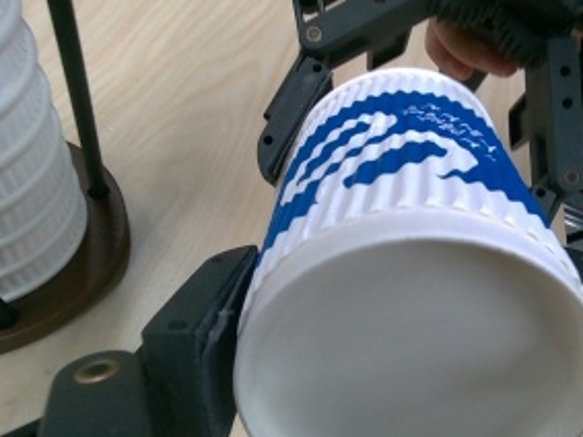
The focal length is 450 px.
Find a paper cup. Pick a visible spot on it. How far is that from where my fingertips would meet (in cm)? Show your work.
Where the fingertips would meet: pixel (395, 277), depth ≈ 11.4 cm
Paper cup: pixel (421, 357), depth ≈ 7.1 cm
Forward = object depth - fingertip depth = 7.1 - 11.4 = -4.3 cm
Right of the fingertips ≈ 0.1 cm
Down from the fingertips ≈ 1.0 cm
Total distance = √(forward² + right² + down²) = √((-4.3)² + 0.1² + 1.0²) = 4.4 cm
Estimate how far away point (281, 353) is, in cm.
7.0
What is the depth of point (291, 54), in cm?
32.7
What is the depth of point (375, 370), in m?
0.072
